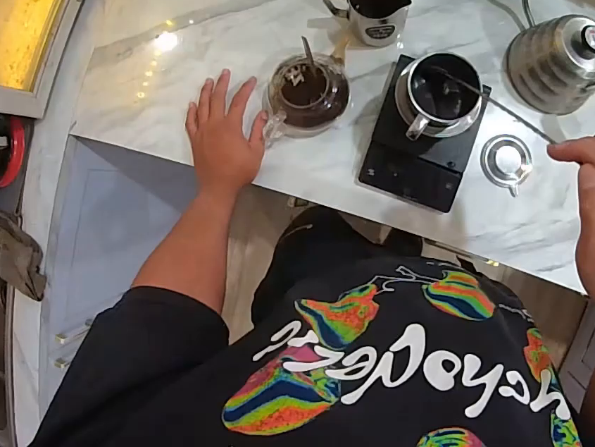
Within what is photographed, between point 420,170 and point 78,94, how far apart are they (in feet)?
1.856

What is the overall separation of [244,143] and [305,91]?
11.2 cm

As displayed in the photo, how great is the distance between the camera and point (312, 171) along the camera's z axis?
0.591 meters

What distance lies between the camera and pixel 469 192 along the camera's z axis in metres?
0.555

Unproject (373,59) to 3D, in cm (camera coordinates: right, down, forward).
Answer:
(10.0, -22.7, 56.0)

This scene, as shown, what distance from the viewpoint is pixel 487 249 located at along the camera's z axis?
0.562m

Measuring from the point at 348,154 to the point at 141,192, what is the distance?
0.622 m

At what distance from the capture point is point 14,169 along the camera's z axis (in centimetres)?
66.6

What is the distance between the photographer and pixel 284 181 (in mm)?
600

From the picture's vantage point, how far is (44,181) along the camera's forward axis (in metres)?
0.678

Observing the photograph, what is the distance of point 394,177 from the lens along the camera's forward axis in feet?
1.843

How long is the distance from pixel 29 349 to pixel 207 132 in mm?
555

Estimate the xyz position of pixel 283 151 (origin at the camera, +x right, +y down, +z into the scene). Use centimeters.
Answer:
(-1.9, -10.0, 59.8)

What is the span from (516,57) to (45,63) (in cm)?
72.8

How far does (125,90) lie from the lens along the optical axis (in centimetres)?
64.1

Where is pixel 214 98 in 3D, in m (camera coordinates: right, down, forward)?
(-0.119, -0.177, 0.589)

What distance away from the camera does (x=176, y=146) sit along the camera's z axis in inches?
24.71
